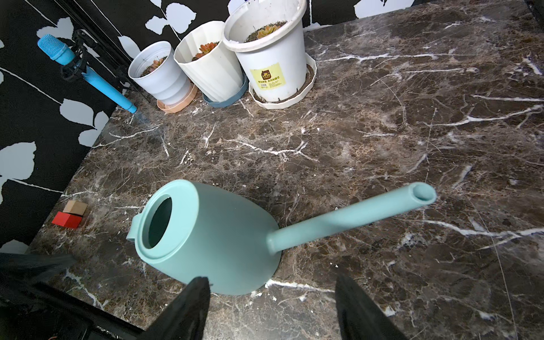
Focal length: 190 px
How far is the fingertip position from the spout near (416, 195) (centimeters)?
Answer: Around 10.2 centimetres.
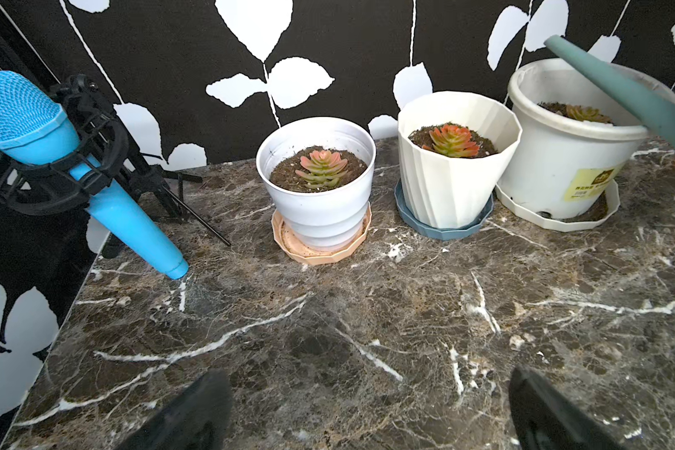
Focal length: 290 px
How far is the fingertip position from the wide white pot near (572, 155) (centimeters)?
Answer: Around 33.3 centimetres.
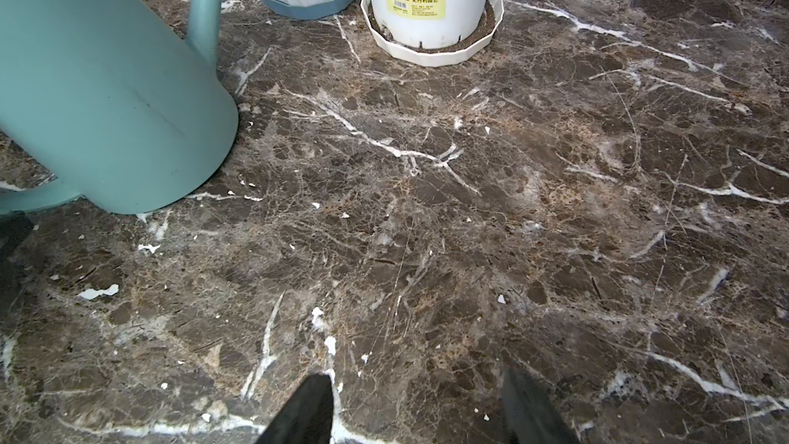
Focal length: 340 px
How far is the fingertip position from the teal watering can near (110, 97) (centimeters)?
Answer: Around 26.8 centimetres.
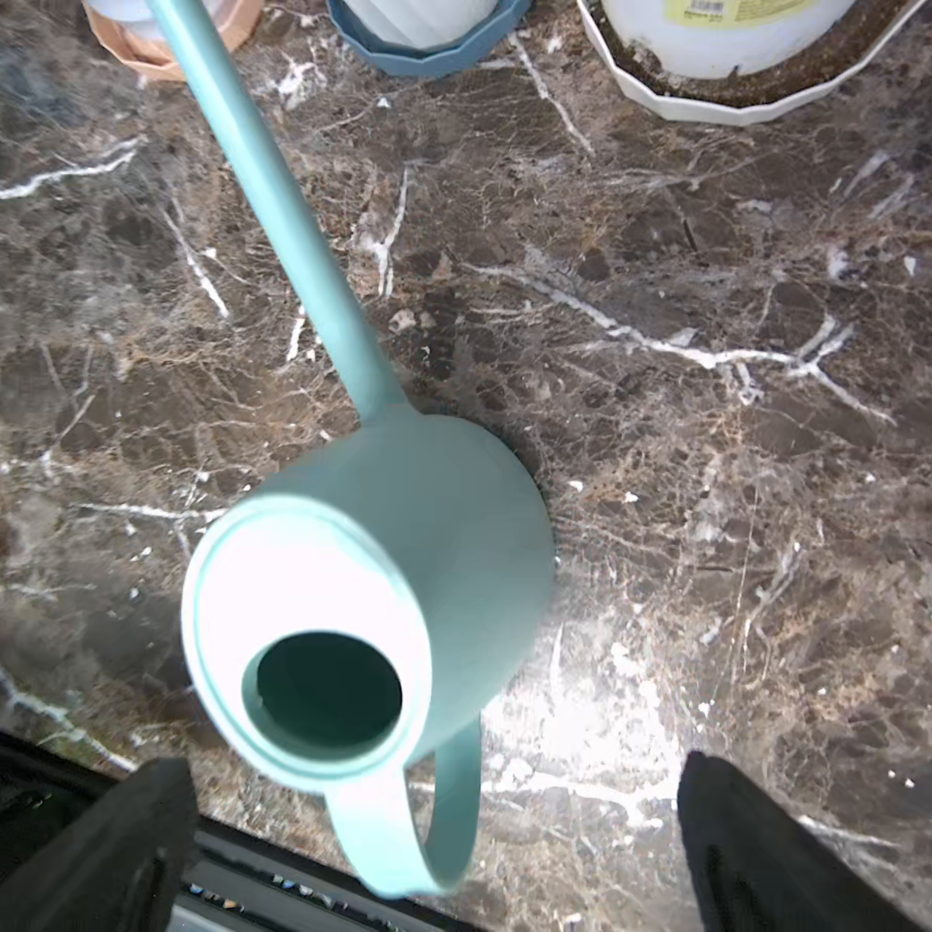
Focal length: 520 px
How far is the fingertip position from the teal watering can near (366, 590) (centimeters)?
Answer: Around 5.8 centimetres.
